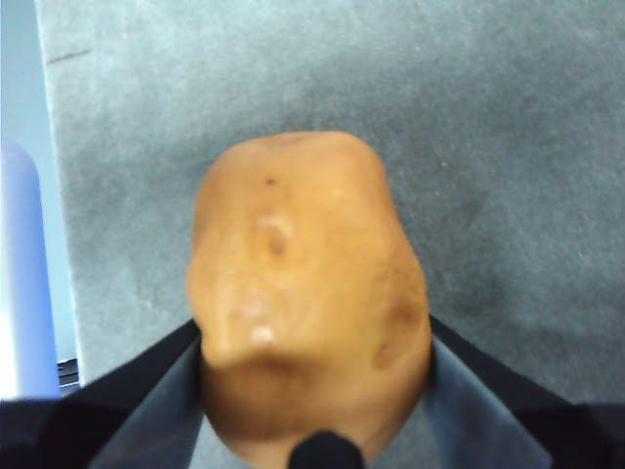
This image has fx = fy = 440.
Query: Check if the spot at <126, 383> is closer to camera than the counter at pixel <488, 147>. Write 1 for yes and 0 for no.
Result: 1
